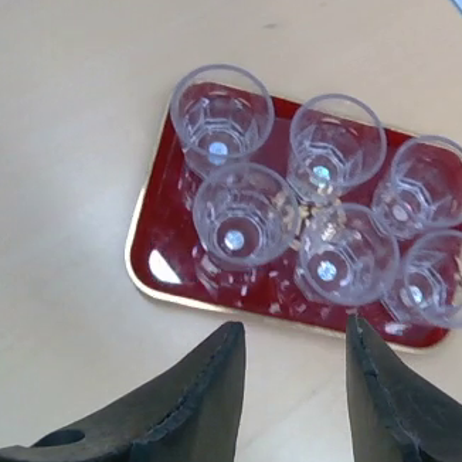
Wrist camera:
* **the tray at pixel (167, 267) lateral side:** left
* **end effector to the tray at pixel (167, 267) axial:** 16 cm
